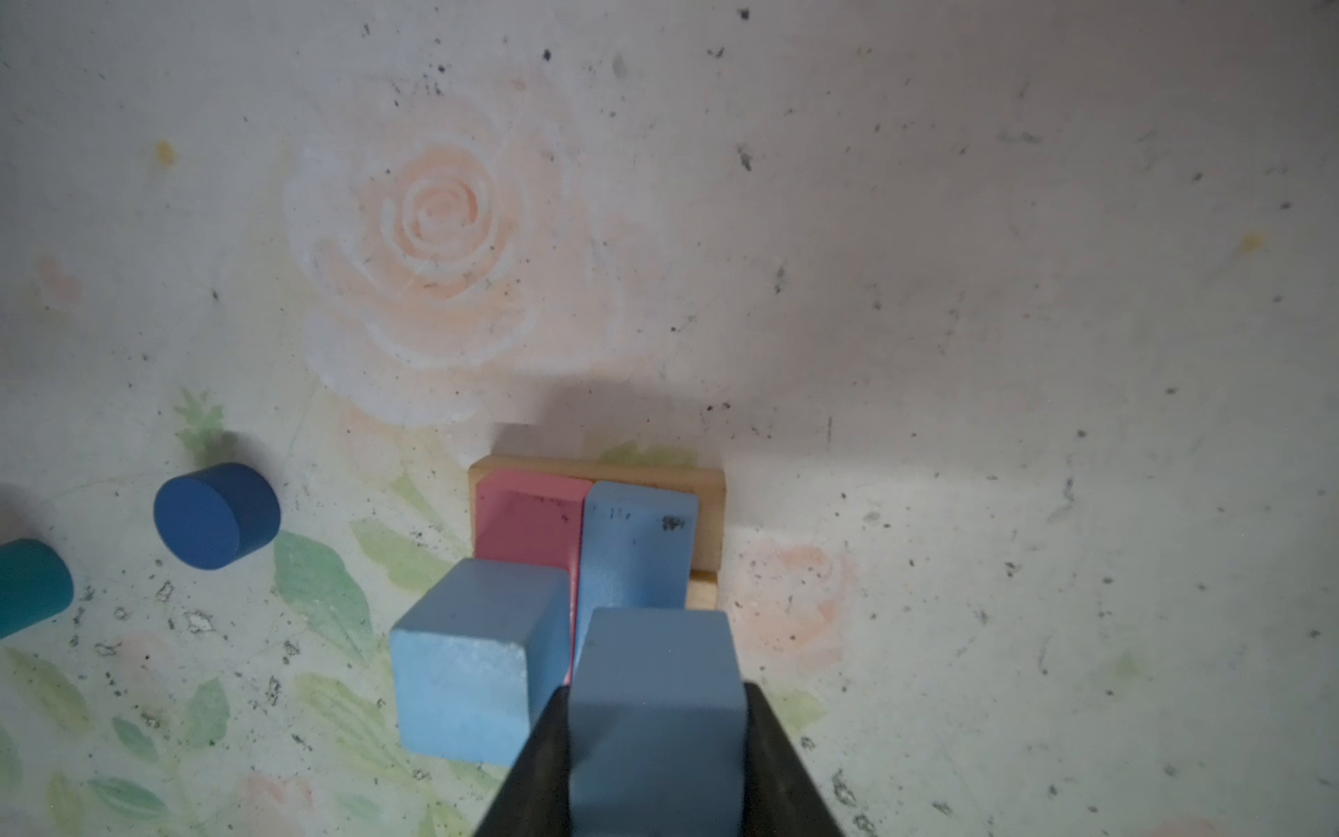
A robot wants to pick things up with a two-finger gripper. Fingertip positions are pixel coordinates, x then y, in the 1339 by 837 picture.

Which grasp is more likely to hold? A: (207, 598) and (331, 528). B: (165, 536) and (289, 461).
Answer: B

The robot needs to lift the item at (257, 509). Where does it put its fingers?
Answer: [[192, 435], [269, 582]]

